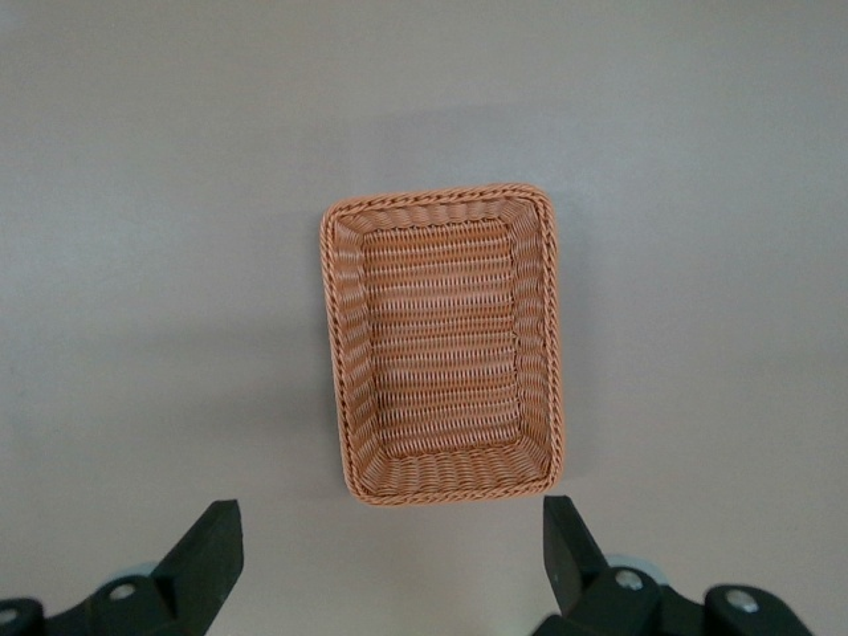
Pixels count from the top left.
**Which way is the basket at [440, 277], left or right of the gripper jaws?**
right

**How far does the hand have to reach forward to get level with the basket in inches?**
17.2

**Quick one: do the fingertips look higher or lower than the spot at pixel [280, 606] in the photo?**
higher

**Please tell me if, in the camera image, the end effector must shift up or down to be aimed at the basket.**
up

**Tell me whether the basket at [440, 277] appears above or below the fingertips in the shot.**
above

